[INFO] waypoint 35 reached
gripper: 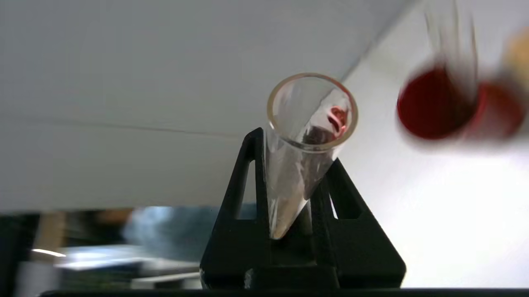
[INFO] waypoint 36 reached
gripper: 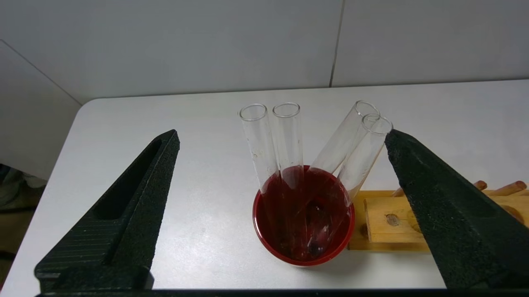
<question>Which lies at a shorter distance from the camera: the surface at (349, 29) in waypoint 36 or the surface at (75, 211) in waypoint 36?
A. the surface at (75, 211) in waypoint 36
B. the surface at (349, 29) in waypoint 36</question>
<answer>B. the surface at (349, 29) in waypoint 36</answer>
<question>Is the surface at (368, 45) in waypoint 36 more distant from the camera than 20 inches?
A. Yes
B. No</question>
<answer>B. No</answer>
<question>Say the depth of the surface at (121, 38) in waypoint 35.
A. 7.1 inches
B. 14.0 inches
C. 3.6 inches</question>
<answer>B. 14.0 inches</answer>
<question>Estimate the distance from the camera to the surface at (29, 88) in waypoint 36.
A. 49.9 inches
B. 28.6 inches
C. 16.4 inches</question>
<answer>C. 16.4 inches</answer>
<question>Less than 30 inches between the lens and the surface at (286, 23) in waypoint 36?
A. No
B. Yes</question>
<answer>B. Yes</answer>
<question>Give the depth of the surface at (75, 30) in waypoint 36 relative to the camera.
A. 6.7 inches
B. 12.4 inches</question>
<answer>B. 12.4 inches</answer>
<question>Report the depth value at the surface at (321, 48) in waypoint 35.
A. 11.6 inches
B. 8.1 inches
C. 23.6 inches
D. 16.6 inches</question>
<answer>D. 16.6 inches</answer>
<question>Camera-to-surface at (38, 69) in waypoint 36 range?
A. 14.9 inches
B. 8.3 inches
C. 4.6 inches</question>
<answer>A. 14.9 inches</answer>
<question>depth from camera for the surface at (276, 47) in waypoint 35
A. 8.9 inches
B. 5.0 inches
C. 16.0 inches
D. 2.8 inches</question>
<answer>C. 16.0 inches</answer>
